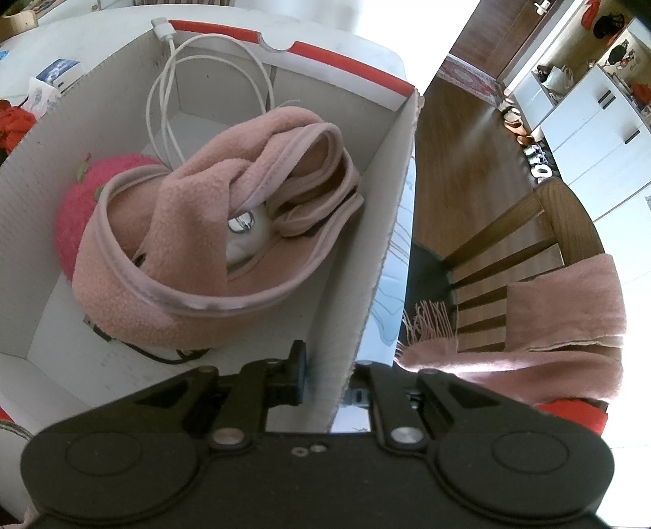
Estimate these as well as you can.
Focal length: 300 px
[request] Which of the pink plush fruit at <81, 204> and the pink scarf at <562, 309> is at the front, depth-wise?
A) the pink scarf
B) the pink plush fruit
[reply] B) the pink plush fruit
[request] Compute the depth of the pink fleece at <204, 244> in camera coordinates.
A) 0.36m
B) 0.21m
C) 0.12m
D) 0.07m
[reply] C) 0.12m
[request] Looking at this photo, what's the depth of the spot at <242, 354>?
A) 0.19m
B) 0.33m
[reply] A) 0.19m
